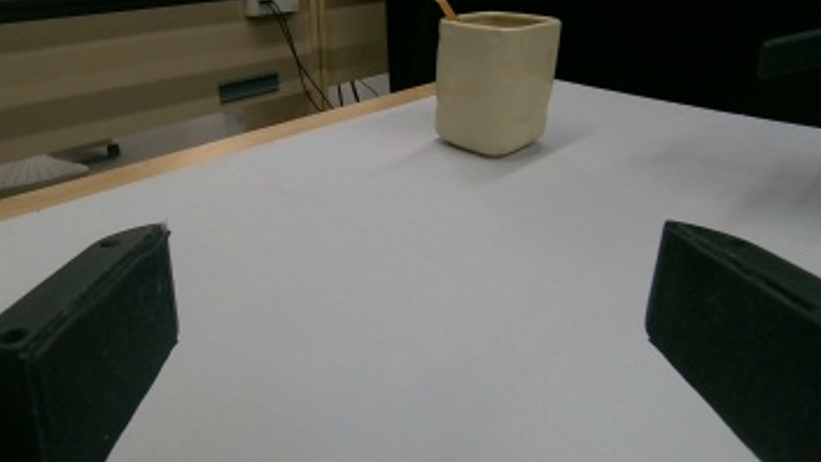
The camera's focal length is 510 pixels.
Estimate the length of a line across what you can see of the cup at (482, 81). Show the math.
Real size ~ 9.7 cm
Opposite edges: (437, 77), (551, 89)
Size in pixels = sqrt((551 - 437)**2 + (89 - 77)**2) = 115 px
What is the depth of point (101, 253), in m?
0.082
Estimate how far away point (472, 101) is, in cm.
42.1
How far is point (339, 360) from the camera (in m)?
0.234
